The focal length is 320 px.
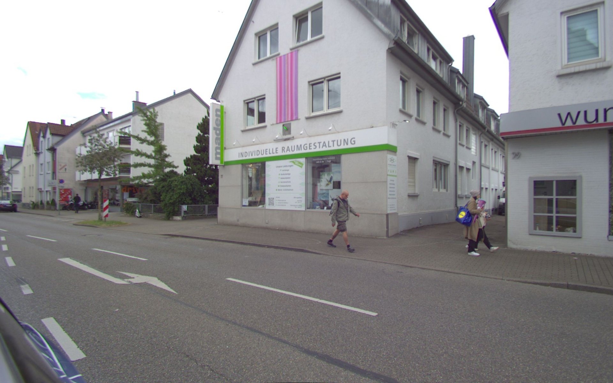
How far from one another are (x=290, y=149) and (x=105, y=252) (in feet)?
25.5

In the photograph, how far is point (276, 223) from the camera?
14282 millimetres

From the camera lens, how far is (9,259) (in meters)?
7.82

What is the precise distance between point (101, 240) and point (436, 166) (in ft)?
50.1

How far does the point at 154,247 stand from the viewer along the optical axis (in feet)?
33.3

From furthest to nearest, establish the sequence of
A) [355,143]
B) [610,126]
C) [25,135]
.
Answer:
[25,135], [355,143], [610,126]

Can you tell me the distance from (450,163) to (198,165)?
1704 centimetres

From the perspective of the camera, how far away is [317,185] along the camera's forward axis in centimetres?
1421

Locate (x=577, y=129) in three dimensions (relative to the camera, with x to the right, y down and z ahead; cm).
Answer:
(677, -145, 783)

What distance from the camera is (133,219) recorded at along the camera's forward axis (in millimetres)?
22566

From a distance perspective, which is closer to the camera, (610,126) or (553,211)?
(610,126)

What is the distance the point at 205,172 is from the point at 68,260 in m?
14.3

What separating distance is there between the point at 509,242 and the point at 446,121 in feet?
33.0

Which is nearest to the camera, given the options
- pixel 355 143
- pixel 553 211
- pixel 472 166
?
pixel 553 211

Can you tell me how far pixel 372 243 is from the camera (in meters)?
9.98

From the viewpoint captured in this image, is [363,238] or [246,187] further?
[246,187]

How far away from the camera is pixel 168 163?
1081 inches

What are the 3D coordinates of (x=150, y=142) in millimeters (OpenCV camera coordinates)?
(-14979, -4665, 31598)

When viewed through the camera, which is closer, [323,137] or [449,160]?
[323,137]

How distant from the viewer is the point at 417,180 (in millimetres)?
13538

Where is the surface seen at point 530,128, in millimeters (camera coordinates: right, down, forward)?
(5736, -1504, 8004)

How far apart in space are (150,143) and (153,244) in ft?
61.6

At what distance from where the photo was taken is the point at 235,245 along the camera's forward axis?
10.8 metres
